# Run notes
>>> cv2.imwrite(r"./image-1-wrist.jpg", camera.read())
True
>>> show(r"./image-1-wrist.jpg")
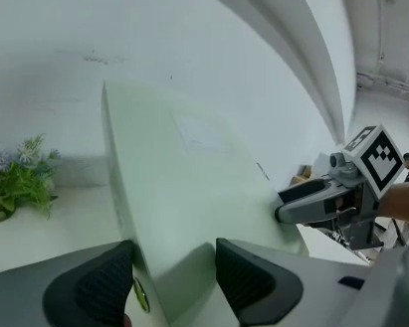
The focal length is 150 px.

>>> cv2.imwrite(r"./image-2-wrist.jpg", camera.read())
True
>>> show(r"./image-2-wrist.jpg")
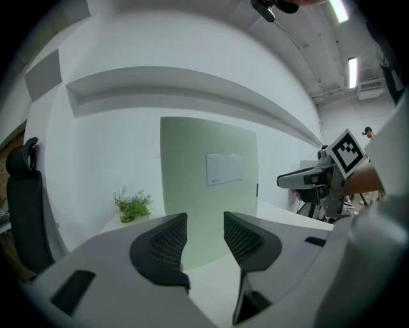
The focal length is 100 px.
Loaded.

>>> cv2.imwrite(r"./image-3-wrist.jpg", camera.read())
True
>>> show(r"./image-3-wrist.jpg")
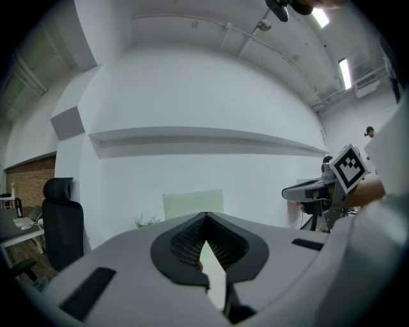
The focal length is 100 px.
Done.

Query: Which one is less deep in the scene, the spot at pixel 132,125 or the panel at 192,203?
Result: the panel at 192,203
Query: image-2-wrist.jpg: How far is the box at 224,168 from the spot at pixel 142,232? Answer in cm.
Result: around 16.6 cm
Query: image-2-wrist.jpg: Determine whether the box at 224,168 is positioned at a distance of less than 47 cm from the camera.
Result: yes
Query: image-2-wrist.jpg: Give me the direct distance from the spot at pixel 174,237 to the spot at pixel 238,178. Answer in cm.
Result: around 17.3 cm
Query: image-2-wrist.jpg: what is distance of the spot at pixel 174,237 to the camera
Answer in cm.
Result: around 8.5 cm
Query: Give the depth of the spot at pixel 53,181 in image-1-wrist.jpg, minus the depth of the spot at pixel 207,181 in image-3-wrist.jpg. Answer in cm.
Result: -54.4 cm
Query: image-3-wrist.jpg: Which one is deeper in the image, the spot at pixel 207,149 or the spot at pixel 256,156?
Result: the spot at pixel 256,156
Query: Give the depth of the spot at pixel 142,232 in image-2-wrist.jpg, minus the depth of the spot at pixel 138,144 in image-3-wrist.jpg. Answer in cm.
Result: -61.2 cm
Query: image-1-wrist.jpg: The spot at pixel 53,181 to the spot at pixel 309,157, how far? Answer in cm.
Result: around 185.9 cm
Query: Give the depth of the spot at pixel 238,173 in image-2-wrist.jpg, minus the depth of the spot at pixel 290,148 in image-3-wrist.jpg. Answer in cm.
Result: -97.9 cm
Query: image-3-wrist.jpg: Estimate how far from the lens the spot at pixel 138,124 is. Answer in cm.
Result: around 54.1 cm
